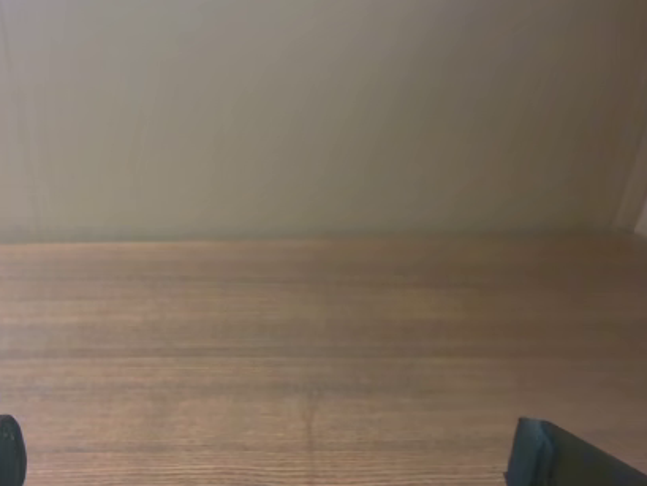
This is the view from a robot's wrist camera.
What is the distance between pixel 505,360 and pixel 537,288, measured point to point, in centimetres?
14.6 cm.

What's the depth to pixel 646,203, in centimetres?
70.3 cm.

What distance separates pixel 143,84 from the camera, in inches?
21.6 in.

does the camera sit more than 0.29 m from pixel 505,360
Yes.

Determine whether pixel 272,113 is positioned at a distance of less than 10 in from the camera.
No.

